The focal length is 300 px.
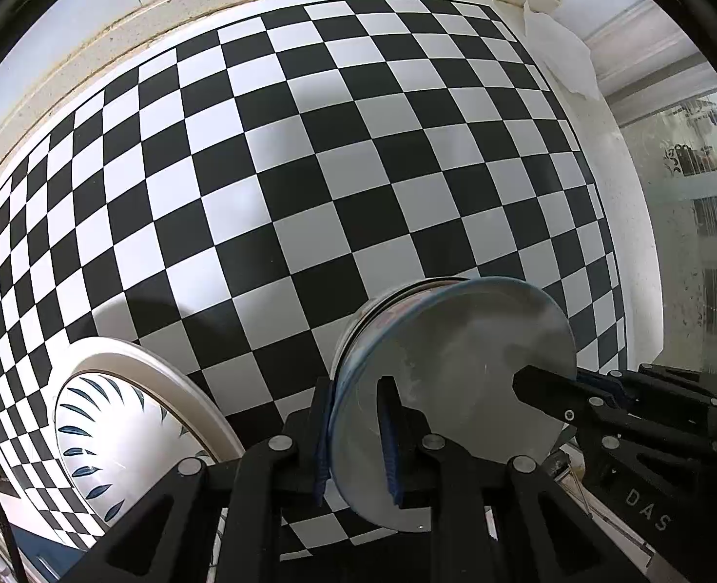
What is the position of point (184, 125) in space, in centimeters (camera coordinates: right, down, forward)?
(-13.8, -13.5, 17.8)

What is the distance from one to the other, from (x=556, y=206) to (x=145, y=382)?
1.187ft

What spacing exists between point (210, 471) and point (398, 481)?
0.169 feet

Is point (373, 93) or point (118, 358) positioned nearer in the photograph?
point (118, 358)

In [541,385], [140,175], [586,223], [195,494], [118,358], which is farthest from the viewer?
[586,223]

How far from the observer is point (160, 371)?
5.64 inches

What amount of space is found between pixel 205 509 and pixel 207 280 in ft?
0.537

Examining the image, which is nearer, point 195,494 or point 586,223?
point 195,494

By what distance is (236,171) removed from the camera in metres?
0.186

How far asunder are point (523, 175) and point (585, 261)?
111mm

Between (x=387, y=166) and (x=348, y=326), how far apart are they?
0.120 metres

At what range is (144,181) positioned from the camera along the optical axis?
0.175 metres

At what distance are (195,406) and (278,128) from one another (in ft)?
0.656

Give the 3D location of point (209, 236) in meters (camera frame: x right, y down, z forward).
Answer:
(-0.104, -0.040, 0.186)

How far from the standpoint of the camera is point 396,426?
0.081m

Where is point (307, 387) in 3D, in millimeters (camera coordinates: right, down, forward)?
(-36, 68, 200)

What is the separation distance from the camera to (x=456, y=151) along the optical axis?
209mm

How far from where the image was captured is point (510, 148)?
217mm

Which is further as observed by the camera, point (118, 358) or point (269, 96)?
point (269, 96)

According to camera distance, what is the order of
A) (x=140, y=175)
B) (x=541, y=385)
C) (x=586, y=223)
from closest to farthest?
(x=541, y=385)
(x=140, y=175)
(x=586, y=223)

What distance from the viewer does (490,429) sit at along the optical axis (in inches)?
5.35

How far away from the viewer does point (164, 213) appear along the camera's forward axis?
17.9 centimetres

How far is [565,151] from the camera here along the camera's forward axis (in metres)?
0.227
